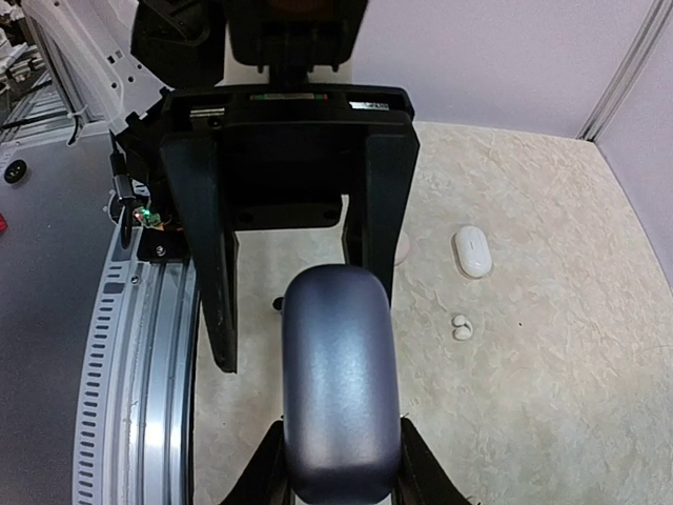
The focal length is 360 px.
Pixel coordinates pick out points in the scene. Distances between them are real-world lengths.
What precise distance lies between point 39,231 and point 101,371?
0.837 feet

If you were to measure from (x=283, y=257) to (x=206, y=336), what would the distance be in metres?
0.123

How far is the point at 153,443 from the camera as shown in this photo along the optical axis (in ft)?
0.932

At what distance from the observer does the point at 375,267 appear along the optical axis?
0.119m

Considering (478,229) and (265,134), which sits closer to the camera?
(265,134)

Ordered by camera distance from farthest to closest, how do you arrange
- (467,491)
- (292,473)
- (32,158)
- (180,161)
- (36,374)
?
1. (32,158)
2. (36,374)
3. (467,491)
4. (180,161)
5. (292,473)

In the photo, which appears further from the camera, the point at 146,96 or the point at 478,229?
the point at 478,229

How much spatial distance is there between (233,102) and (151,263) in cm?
32.9

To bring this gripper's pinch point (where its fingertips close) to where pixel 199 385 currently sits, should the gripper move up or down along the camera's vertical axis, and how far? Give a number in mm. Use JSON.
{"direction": "down", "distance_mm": 80}

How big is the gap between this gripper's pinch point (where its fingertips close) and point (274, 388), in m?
0.256

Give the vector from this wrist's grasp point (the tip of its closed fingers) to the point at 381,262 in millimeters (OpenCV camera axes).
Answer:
(13, -49, 26)

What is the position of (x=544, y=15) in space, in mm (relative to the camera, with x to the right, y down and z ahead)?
(326, -372, 416)

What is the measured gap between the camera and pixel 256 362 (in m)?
0.340

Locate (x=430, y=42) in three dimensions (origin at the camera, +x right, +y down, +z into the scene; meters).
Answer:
(0.142, -0.320, 0.476)

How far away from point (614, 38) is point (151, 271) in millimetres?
823

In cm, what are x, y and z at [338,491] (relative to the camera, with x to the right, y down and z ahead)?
(0.0, 5.0, 6.3)

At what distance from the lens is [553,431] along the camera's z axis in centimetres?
30.9

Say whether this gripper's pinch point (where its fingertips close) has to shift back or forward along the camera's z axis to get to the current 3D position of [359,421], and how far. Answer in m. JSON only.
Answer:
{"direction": "back", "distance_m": 0.027}

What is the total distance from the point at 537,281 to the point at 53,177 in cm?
74.1

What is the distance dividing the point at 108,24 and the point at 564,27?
25.08 inches

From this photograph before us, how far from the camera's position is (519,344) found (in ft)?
1.192

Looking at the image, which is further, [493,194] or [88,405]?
[493,194]

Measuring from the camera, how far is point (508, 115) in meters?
0.603

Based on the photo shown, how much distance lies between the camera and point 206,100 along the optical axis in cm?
12.3

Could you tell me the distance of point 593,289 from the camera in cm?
40.6

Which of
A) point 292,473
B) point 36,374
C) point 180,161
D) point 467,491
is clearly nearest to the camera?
point 292,473

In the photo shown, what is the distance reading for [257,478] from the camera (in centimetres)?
6.4
